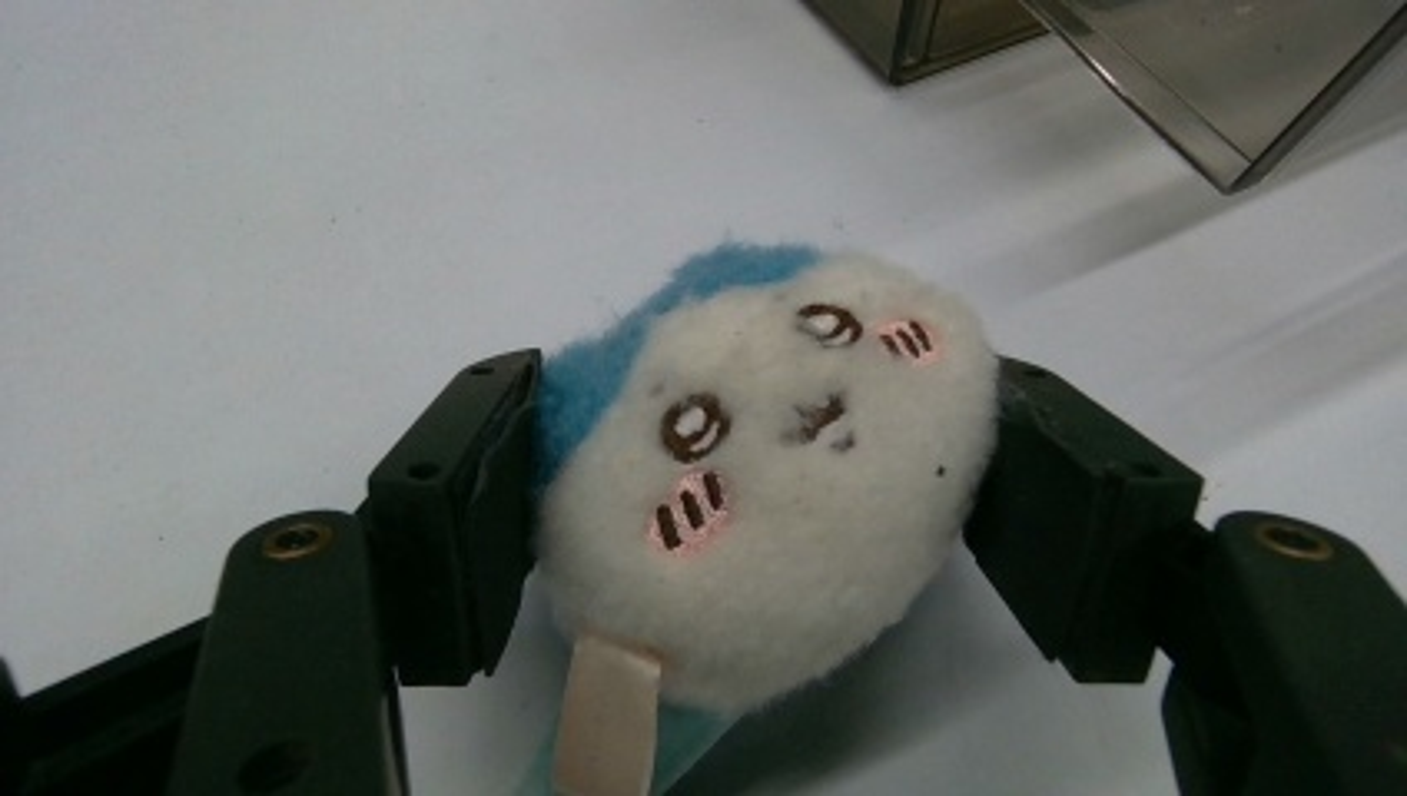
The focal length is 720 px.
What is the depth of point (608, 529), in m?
0.077
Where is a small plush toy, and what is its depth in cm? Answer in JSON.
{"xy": [768, 422], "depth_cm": 7.8}
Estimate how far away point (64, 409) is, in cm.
13.1
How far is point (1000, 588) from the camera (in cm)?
9.4
